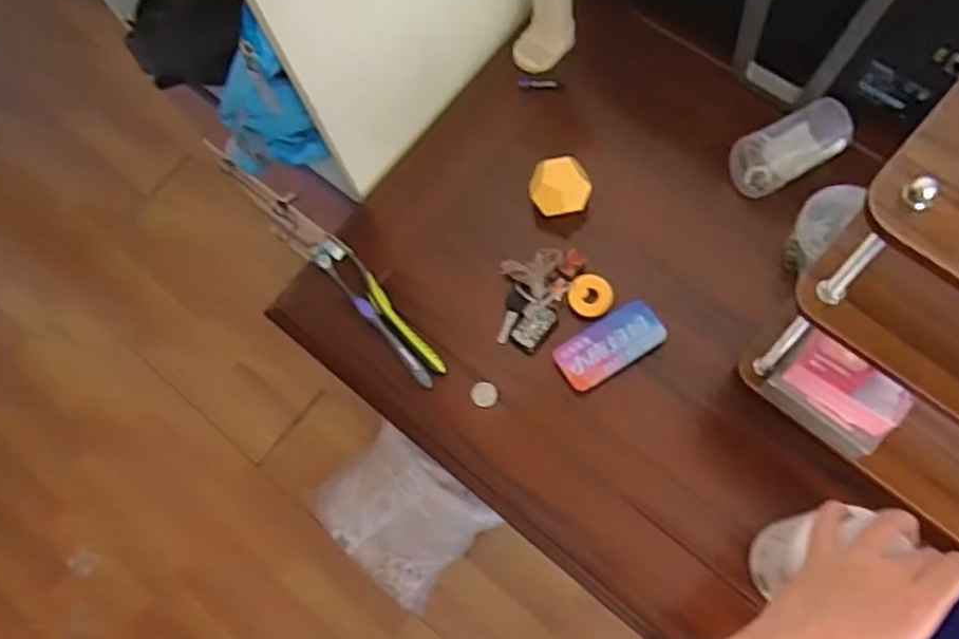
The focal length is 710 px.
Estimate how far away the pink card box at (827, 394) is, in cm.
53.2
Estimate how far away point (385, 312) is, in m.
0.659
